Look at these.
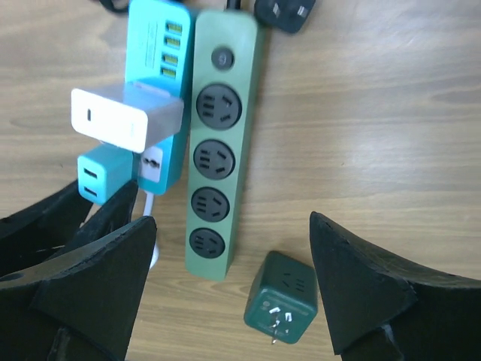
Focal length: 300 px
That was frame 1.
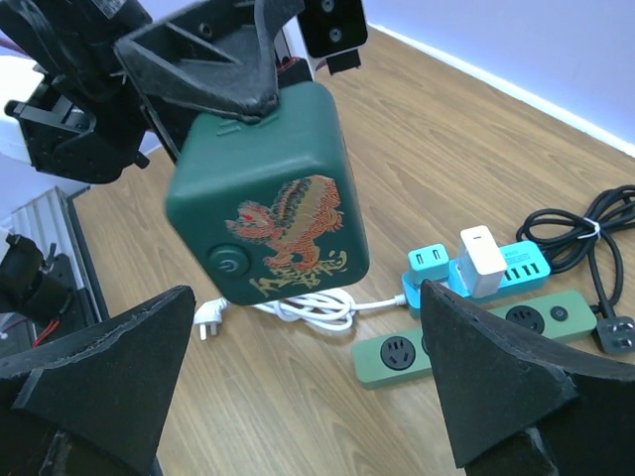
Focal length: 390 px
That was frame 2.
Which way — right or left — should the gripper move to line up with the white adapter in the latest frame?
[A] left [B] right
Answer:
B
